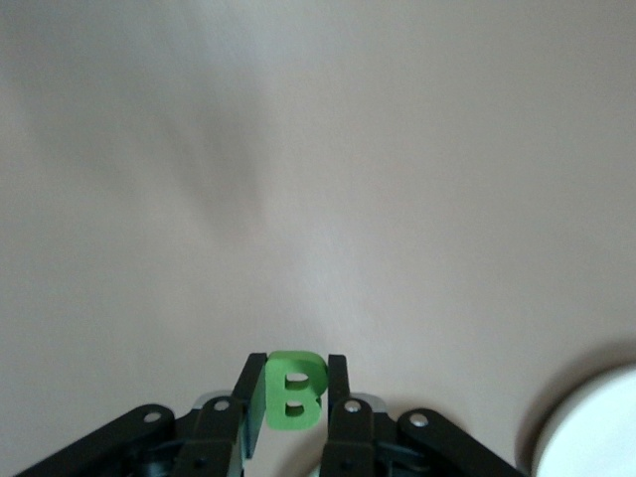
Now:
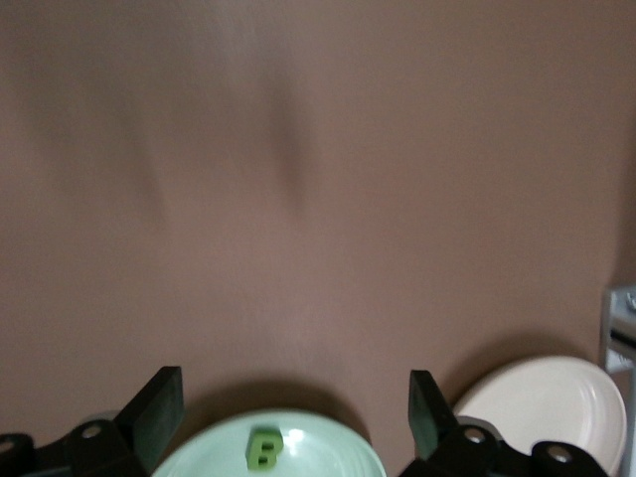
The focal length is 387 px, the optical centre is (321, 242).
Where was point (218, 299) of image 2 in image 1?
[347, 367]
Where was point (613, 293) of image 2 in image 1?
out of view
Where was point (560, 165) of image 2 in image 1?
out of view
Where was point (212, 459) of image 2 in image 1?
out of view
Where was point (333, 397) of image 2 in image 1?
hidden
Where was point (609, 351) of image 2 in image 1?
out of view
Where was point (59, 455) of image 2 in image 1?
on the gripper
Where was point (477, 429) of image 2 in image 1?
on the gripper
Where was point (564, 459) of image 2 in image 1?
on the gripper
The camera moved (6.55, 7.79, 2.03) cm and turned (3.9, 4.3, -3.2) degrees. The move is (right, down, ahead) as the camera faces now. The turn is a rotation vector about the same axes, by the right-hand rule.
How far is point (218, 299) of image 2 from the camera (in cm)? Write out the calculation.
Match in image 1: (347, 367)
Lens distortion: small
Without the rotation = (347, 367) rotated by (-3.9, -4.3, 3.2) degrees = (310, 397)
Disparity in y = 397 - 299 = 98 px
Pixels from centre = 397 - 242 = 155 px
Depth = (focal length · move down - pixels from centre · move ahead) / disparity = (387 · 7.79 - 155 · 2.03) / 98 = (3014.73 - 314.65) / 98 = 2700.08 / 98 = 27.6 cm
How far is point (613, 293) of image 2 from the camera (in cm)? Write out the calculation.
Match in image 1: out of view, so can't triangulate
Depth by eye ≈ 35.1 cm
